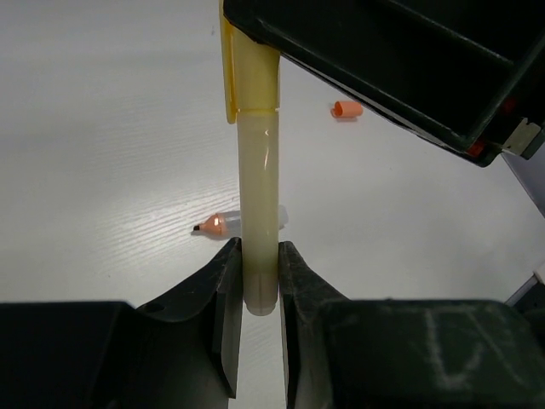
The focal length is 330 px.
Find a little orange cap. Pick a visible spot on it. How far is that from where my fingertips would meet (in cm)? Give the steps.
Where the fingertips would meet: at (261, 245), depth ≈ 14.9 cm
Little orange cap: at (343, 108), depth ≈ 46.0 cm
Forward = object depth - fingertip depth = 46.0 - 14.9 = 31.1 cm
Right of the fingertips ≈ 10.1 cm
Down from the fingertips ≈ -15.5 cm
Total distance = √(forward² + right² + down²) = √(31.1² + 10.1² + (-15.5)²) = 36.2 cm
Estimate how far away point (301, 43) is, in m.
0.094
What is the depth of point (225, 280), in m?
0.096
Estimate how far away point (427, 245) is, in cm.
44.8
